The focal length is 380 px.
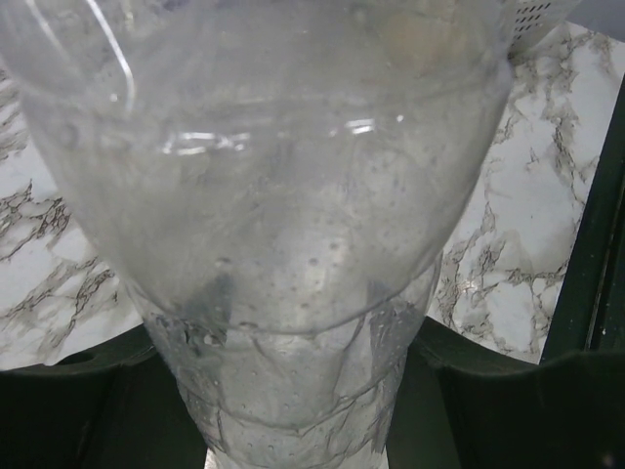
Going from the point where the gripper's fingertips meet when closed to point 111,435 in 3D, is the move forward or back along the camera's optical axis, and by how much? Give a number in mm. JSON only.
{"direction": "back", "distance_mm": 85}

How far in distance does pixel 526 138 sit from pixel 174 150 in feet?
1.164

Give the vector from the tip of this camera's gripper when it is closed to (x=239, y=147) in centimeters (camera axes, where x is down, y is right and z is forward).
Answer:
(-10.2, -6.2, 19.6)

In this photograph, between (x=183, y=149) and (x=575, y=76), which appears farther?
(x=575, y=76)

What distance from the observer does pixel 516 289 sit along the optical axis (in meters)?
0.309

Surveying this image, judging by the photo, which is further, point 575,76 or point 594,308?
point 575,76

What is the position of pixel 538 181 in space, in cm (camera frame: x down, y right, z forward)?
(-5.7, 21.9, 37.1)

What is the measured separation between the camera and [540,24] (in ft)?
1.406

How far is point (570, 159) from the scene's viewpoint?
390 mm

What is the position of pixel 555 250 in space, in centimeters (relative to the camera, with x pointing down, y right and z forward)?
(1.0, 21.0, 33.2)

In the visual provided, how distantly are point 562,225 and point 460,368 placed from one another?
1.146ft

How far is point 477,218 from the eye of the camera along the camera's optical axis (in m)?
0.342

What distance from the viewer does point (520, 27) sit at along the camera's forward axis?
1.392 feet

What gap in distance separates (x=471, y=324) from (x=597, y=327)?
0.354 ft

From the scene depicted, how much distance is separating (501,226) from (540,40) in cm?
28.5

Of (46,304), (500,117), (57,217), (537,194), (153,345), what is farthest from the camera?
(500,117)

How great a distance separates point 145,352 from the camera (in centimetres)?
8.0

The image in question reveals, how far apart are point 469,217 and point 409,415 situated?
0.285 m

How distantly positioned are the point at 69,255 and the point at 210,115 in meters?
0.171

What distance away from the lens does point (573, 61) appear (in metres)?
0.478

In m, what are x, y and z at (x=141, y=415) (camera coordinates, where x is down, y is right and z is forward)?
(0.034, -0.034, 0.073)

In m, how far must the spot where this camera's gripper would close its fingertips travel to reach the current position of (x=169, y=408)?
0.070

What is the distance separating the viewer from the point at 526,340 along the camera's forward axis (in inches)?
11.36

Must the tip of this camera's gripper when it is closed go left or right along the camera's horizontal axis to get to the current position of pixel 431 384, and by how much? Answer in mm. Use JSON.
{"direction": "right", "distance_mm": 27}

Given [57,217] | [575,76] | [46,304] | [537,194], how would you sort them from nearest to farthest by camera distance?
[46,304] → [57,217] → [537,194] → [575,76]

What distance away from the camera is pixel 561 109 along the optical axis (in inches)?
16.83
